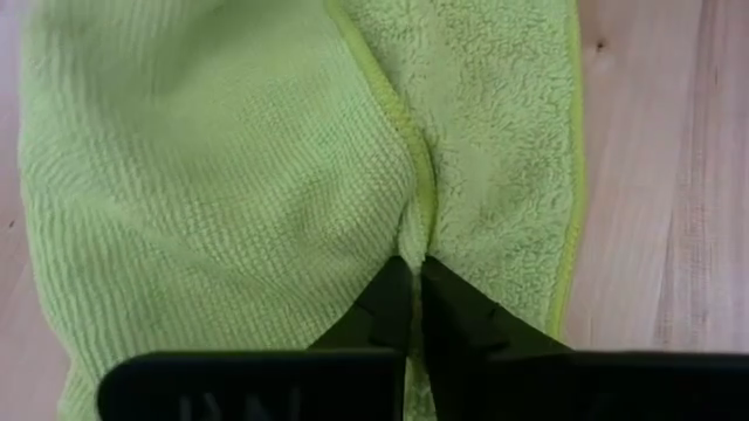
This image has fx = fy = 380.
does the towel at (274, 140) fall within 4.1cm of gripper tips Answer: No.
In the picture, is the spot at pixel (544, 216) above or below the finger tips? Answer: Above.
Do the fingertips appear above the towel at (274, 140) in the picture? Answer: No.
